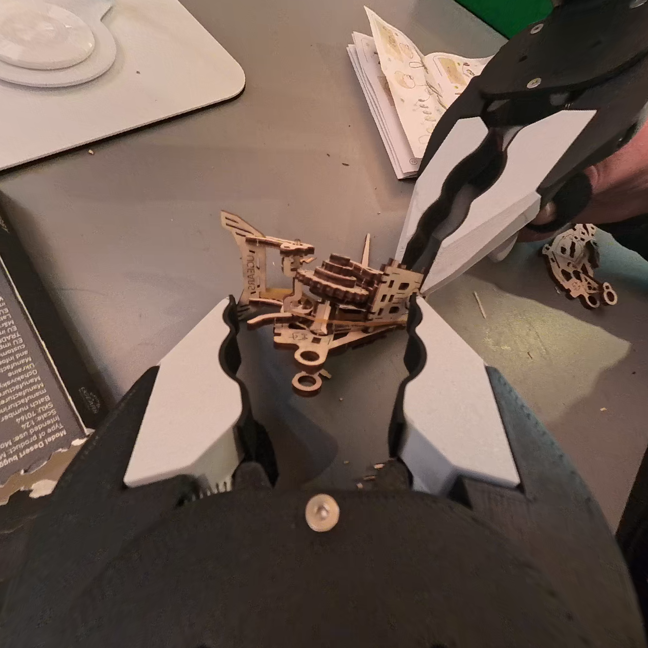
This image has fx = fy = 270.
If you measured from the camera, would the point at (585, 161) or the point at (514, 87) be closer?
point at (585, 161)

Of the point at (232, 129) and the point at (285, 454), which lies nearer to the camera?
point at (285, 454)

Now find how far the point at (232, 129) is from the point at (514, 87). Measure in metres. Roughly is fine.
0.18

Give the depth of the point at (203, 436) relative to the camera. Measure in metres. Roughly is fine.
0.07

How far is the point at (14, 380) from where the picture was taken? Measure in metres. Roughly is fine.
0.10

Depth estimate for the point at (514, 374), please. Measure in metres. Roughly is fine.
0.18

